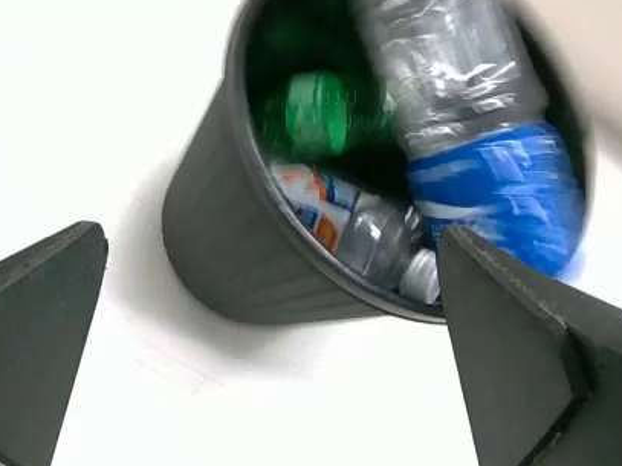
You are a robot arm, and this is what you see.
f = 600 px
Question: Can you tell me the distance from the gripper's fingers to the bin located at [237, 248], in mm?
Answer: 217 mm.

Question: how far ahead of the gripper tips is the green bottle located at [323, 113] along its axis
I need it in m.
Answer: 0.207 m.

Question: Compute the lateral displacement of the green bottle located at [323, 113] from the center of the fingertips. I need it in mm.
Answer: 27 mm to the right.

